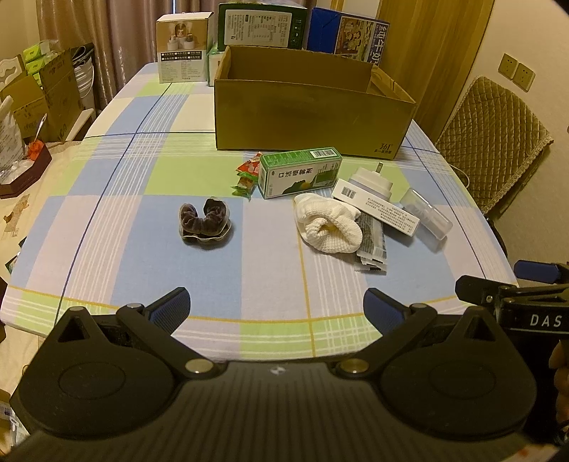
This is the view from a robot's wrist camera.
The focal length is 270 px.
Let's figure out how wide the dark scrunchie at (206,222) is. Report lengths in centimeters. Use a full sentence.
The span of the dark scrunchie at (206,222) from edge to edge is 6 cm.

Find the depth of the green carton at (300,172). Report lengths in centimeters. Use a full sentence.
Along the camera's viewing axis, the green carton at (300,172) is 35 cm out.

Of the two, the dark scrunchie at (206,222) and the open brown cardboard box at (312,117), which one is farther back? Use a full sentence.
Between the open brown cardboard box at (312,117) and the dark scrunchie at (206,222), the one that lies farther from the camera is the open brown cardboard box.

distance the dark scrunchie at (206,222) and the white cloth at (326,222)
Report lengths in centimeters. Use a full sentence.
As the crow flies, the dark scrunchie at (206,222) to the white cloth at (326,222) is 13 cm.

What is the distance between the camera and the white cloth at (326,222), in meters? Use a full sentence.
From the lens, the white cloth at (326,222) is about 0.30 m away.

